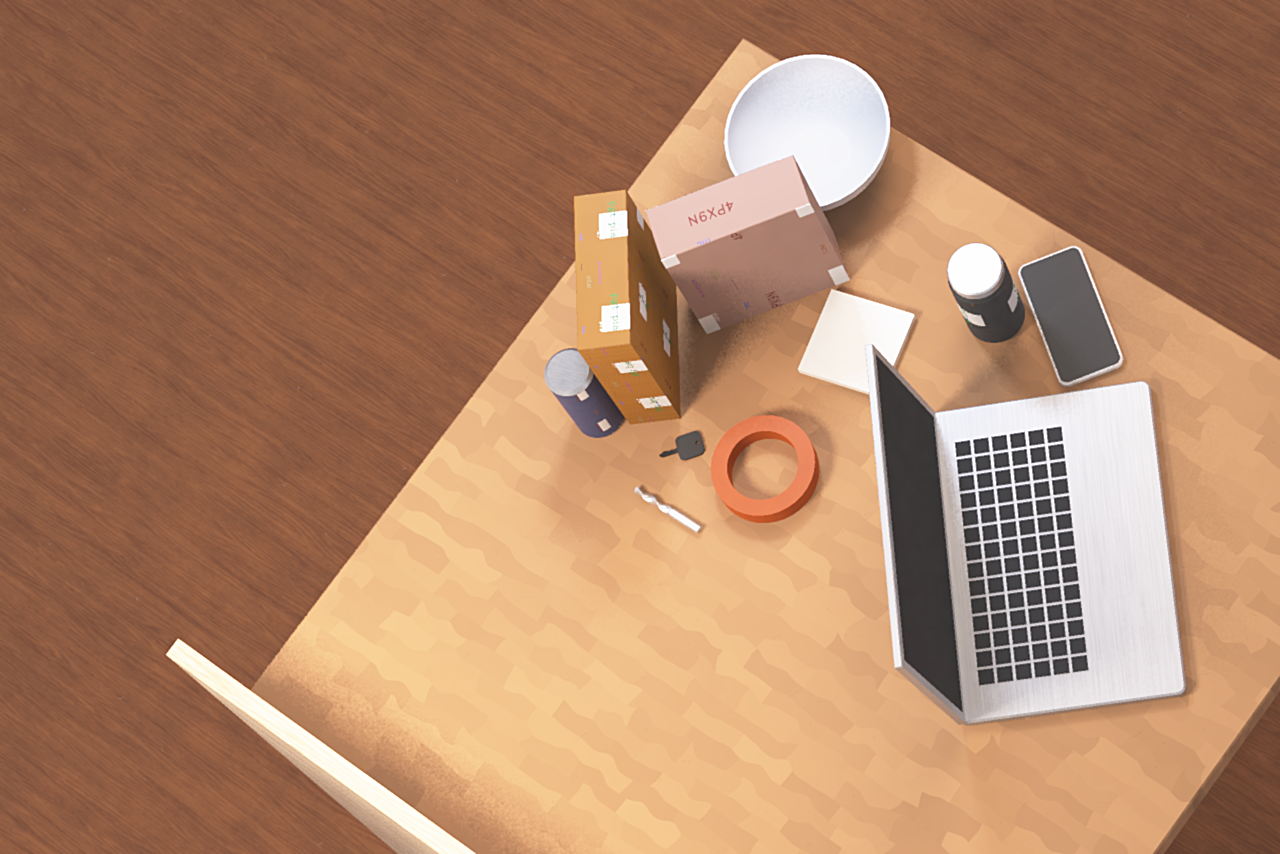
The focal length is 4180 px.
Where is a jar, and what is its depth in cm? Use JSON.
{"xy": [985, 293], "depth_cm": 421.2}
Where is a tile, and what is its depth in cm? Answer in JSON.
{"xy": [849, 337], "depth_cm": 436.4}
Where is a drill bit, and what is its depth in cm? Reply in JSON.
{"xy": [670, 511], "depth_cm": 434.5}
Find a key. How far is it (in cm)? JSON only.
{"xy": [687, 446], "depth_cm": 437.3}
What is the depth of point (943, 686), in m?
4.13
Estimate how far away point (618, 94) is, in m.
5.43
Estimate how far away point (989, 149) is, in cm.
526.8
